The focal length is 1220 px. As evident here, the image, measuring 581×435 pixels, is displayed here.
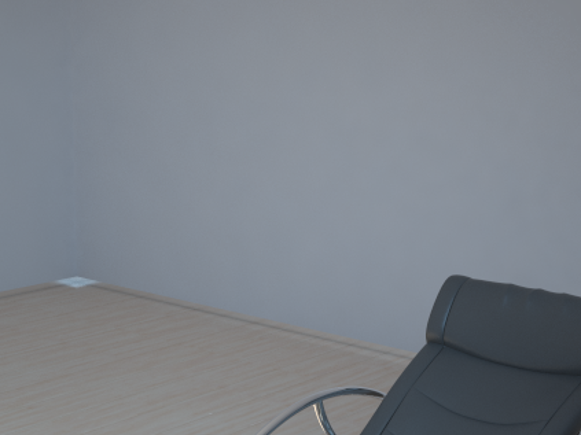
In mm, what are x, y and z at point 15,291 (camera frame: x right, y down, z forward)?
(-1806, 492, 8123)

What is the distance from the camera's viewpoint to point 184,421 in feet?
18.6

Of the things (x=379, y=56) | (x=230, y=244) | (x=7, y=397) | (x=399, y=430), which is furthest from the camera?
(x=230, y=244)

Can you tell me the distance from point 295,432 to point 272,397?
532 mm

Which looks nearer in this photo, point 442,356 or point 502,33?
point 442,356

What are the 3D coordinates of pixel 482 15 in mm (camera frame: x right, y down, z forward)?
(980, -1025, 6199)

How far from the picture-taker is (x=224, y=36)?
735cm

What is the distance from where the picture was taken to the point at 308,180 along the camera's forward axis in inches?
278

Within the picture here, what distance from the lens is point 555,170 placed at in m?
6.03

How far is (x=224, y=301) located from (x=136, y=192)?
983mm

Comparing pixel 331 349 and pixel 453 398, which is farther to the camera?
pixel 331 349

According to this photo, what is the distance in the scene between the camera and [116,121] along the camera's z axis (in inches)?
317

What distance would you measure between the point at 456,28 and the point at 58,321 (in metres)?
3.01

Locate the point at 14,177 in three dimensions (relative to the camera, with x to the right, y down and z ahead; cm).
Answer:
(-178, -25, 801)

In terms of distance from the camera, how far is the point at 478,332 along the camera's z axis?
4.26m

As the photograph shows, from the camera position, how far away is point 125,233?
26.7 ft

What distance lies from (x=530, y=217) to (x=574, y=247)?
0.28m

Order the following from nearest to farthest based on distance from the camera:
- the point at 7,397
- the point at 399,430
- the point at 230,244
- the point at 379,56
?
the point at 399,430 < the point at 7,397 < the point at 379,56 < the point at 230,244

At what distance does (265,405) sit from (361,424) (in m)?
0.53

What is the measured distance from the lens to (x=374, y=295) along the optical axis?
6.86m

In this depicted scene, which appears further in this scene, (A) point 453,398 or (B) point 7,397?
(B) point 7,397

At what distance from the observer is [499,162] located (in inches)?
245

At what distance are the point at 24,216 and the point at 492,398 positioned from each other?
476 centimetres
